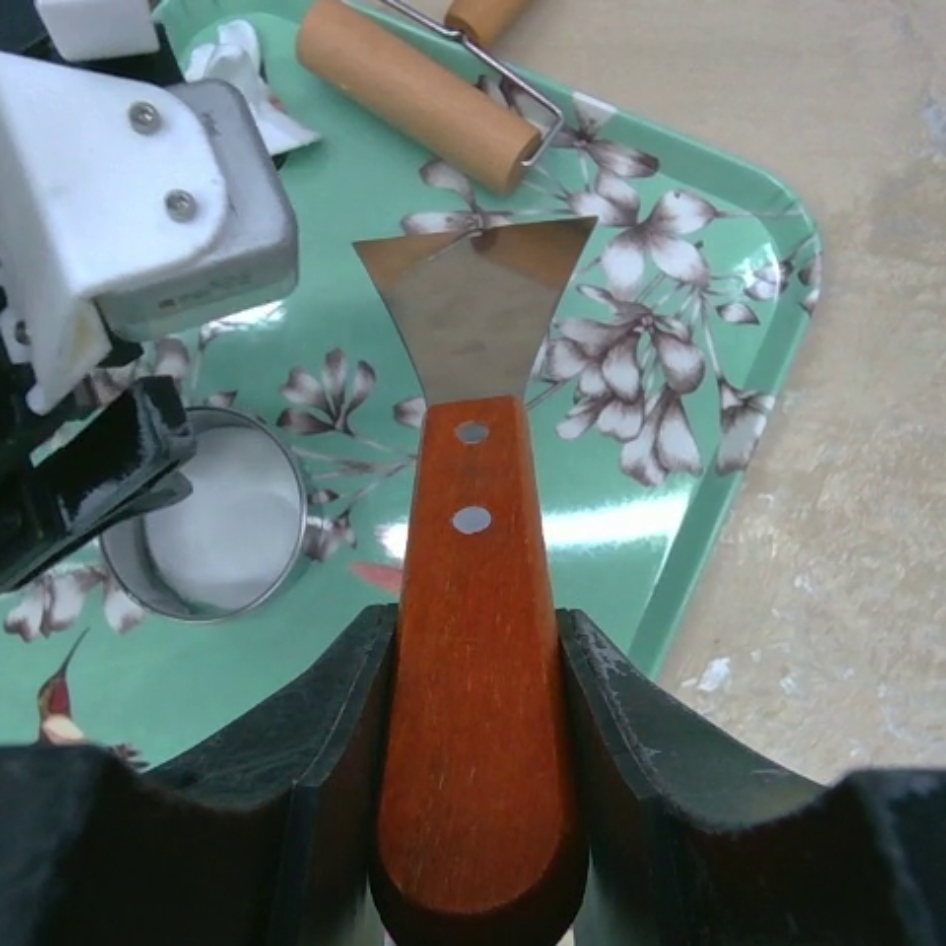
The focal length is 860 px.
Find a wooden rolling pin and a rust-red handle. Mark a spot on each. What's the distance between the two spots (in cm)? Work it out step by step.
Wooden rolling pin: pixel (426, 103), depth ~ 34.1 cm
Rust-red handle: pixel (479, 872), depth ~ 9.4 cm
Difference across the image ~ 19.7 cm
Depth difference = 34.1 - 9.4 = 24.7 cm
Total distance = sqrt(difference across the image**2 + depth difference**2) = sqrt(19.7**2 + 24.7**2) = 31.6 cm
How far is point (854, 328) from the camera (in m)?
0.360
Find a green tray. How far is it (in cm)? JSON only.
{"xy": [688, 304], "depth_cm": 36.0}
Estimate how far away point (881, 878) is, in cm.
3.5
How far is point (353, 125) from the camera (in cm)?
37.2
